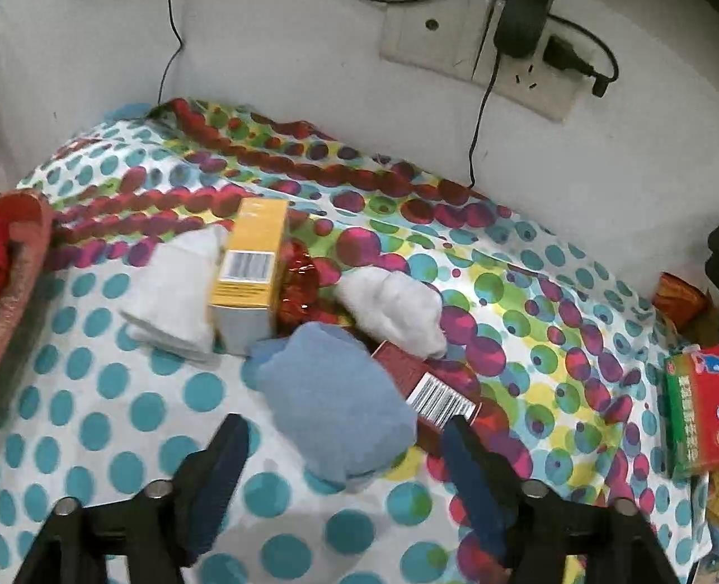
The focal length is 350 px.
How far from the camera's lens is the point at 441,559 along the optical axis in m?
0.134

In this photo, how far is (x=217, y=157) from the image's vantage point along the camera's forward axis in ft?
1.068

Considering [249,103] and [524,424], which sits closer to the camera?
[524,424]

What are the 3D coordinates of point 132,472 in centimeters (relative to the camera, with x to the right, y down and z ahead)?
(-12.3, 9.4, 13.7)

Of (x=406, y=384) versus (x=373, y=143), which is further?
(x=373, y=143)

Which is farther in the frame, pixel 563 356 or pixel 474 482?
pixel 563 356

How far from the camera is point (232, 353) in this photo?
189 millimetres

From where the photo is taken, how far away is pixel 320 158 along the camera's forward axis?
0.329 meters

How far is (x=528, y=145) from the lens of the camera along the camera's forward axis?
0.267 m

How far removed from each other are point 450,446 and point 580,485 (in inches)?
5.73

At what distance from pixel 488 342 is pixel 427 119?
0.690 ft

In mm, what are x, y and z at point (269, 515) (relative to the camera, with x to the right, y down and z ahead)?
(-44, 109, 139)

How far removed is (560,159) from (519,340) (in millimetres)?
174

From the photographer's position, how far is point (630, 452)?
181mm

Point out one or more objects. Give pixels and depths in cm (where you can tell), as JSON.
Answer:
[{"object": "fluffy white cloth", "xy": [396, 304], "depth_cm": 18.4}, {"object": "yellow box", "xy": [251, 264], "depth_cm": 17.2}, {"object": "red tray", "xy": [38, 220]}, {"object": "dotted bedspread", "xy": [122, 399], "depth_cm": 16.2}, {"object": "barcode", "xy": [436, 393], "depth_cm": 16.4}, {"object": "folded white cloth", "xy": [173, 292], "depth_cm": 16.6}]

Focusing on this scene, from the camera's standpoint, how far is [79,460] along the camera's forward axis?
0.132 meters

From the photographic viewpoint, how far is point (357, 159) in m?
0.323

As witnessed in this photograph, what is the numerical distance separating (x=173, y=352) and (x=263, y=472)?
89 millimetres
